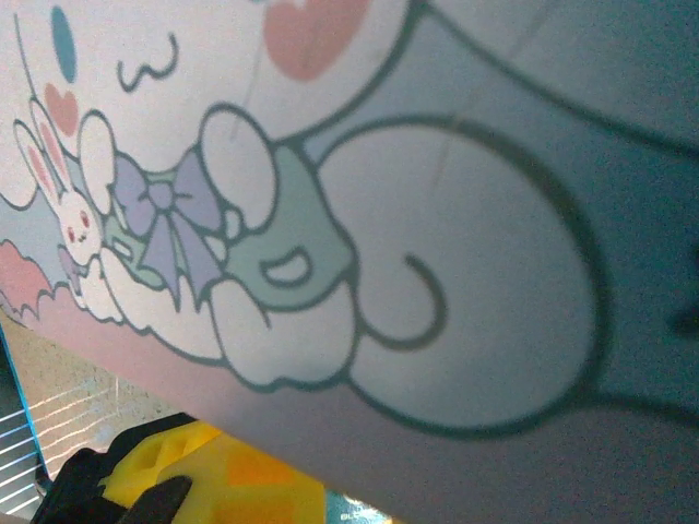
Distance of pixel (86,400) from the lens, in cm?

30.9 cm.

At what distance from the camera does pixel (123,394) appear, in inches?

10.2 in.

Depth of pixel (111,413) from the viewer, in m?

0.282 m.

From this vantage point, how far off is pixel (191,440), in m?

0.127 m.

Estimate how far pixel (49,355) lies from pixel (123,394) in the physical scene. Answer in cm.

13.0 cm.

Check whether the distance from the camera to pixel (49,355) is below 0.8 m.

Yes.

